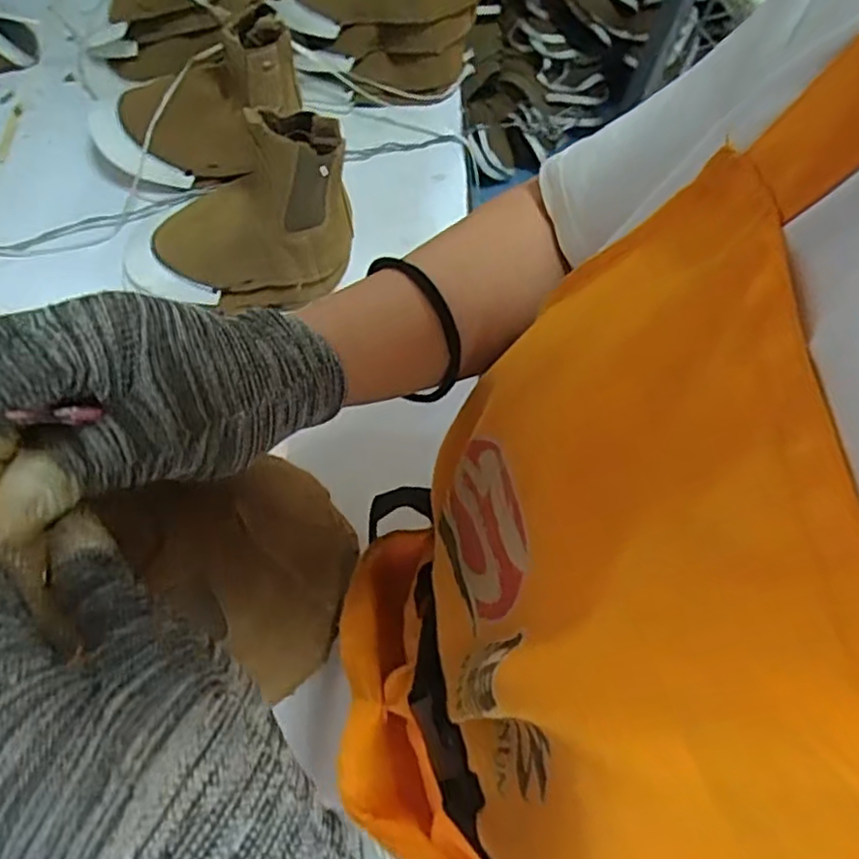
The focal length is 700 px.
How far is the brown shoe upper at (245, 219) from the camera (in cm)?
71.8
